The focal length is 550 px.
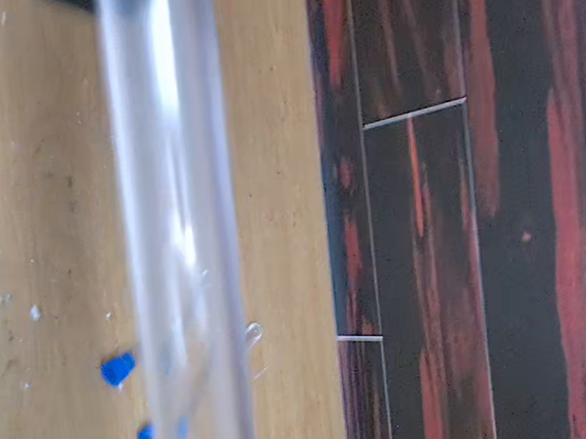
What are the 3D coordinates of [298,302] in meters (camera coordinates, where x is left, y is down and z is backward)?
(-0.002, 0.084, -0.591)

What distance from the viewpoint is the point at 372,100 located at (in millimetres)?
658

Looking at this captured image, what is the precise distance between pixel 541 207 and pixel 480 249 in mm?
63

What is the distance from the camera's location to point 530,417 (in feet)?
1.869

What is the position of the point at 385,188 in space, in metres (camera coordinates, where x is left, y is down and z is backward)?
(-0.095, -0.029, -0.649)

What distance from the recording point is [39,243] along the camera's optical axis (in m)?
0.323

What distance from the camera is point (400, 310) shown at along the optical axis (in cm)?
63.6

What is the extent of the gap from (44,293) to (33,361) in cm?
3.9

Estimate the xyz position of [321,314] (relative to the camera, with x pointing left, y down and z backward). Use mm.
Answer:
(-27, 101, -628)

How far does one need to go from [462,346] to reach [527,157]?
0.182 m

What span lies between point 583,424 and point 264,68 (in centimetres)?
43.4

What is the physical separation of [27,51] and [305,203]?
35.3 cm

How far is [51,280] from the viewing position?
1.072ft

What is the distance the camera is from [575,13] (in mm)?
565

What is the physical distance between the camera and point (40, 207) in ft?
1.074

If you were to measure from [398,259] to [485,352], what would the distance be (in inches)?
4.87

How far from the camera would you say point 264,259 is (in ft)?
1.777

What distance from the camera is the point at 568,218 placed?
56.0 cm
